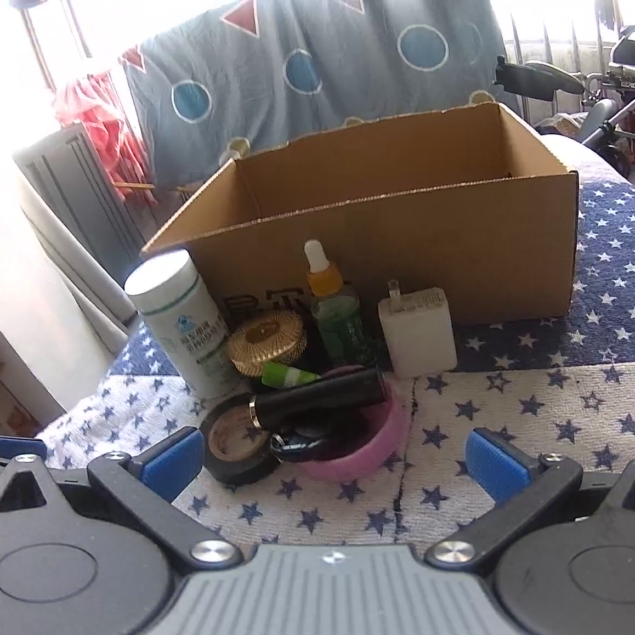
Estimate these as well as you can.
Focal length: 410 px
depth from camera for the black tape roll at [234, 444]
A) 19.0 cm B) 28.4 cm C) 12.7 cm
B
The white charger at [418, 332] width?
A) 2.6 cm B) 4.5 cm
B
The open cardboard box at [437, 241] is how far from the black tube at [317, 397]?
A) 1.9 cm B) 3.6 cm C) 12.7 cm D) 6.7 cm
C
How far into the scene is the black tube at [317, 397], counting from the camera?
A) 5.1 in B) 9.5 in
B
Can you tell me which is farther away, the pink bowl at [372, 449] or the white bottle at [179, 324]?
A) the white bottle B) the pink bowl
A
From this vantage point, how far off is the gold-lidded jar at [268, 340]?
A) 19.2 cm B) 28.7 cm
B
